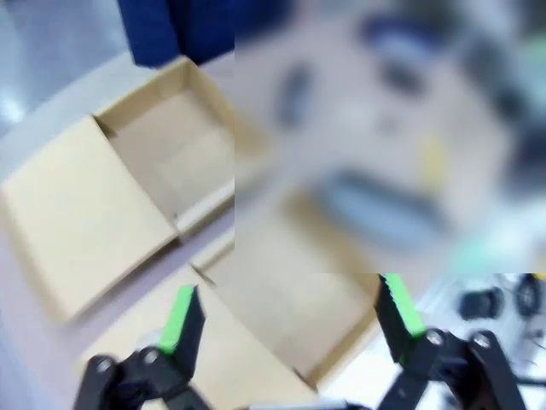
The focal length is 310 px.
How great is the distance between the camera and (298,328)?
1.492 ft

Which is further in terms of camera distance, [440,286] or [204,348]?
[440,286]

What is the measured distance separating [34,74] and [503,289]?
2.350m

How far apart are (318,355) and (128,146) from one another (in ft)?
1.526

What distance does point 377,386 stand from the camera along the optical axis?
1.918ft

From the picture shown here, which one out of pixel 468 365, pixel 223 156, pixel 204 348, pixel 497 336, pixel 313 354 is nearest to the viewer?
pixel 468 365

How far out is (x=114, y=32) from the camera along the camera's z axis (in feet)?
4.752

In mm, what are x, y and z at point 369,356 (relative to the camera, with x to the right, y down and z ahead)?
(211, 322, 604)

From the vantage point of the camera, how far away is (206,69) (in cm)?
56.7

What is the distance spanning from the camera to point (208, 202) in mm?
391

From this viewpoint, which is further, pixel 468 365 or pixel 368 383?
pixel 368 383

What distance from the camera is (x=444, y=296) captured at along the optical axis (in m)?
0.681

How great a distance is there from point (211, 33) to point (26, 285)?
0.584m

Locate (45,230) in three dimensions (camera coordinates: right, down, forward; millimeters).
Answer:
(-297, 27, 327)

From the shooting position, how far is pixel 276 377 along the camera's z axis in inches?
13.52

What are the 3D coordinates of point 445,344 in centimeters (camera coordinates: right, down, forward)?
(5.8, 4.5, 8.5)

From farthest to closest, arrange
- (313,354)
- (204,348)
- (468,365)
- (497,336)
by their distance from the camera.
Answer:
(497,336)
(313,354)
(204,348)
(468,365)

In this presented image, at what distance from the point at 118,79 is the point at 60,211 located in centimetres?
128.0

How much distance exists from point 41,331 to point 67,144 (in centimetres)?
29.3

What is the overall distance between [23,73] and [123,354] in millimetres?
1875

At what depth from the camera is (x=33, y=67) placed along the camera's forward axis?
4.192 feet

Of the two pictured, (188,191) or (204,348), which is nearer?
(204,348)

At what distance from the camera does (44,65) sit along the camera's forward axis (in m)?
1.297
